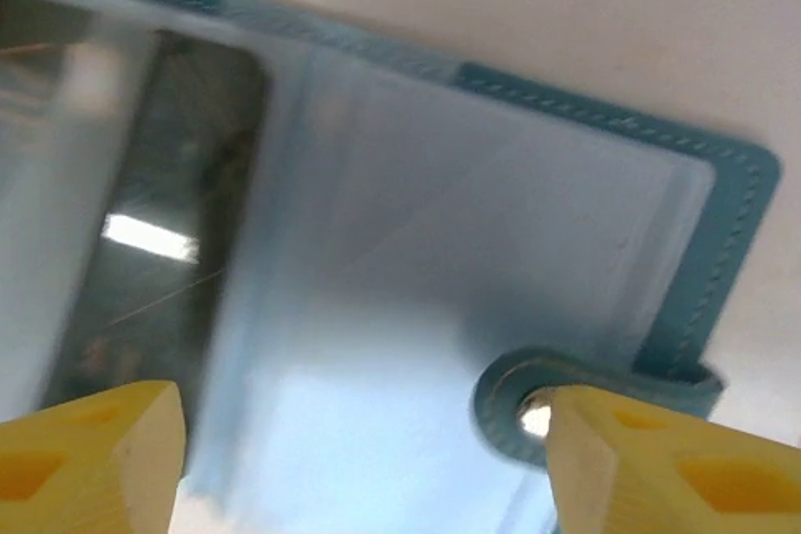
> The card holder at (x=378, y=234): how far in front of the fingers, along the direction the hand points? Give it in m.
0.034
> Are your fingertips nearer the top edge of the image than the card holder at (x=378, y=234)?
no
